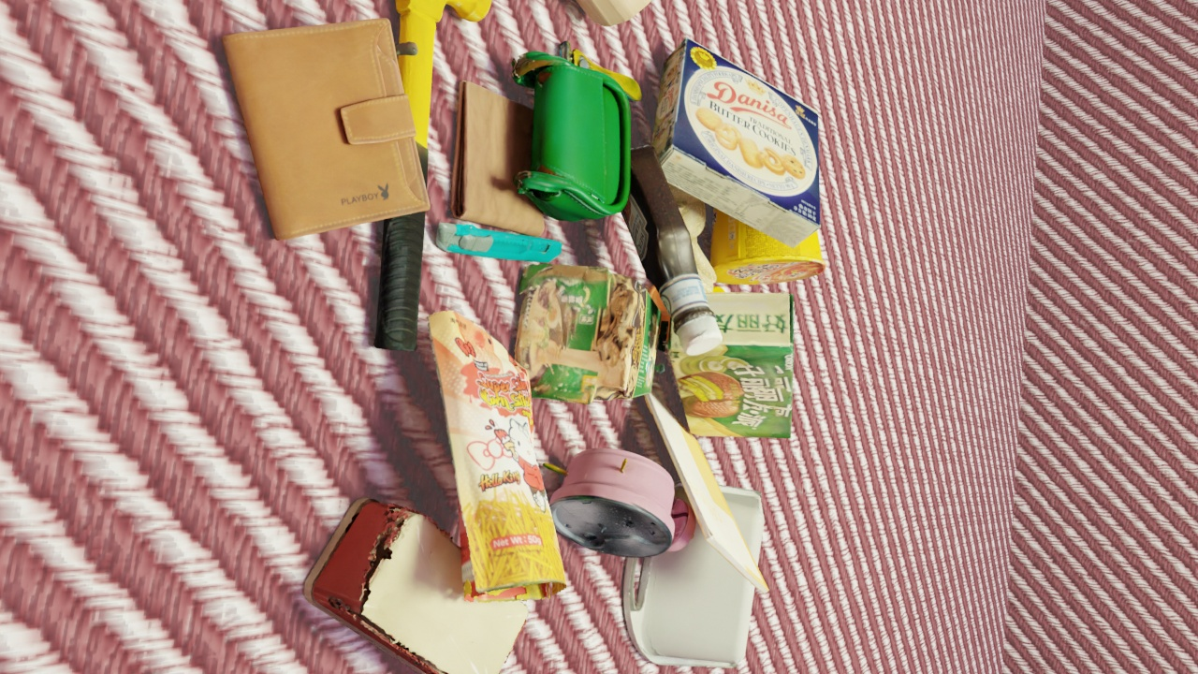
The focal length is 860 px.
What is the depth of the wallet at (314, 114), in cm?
57.2
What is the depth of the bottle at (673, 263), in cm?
77.4
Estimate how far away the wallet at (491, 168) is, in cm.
72.7
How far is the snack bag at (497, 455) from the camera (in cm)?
64.6
